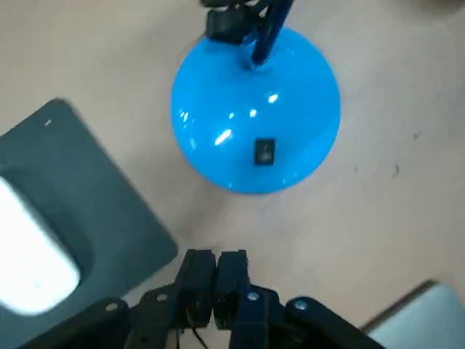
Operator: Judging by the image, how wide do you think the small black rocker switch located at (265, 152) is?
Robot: Maybe 0.014 m.
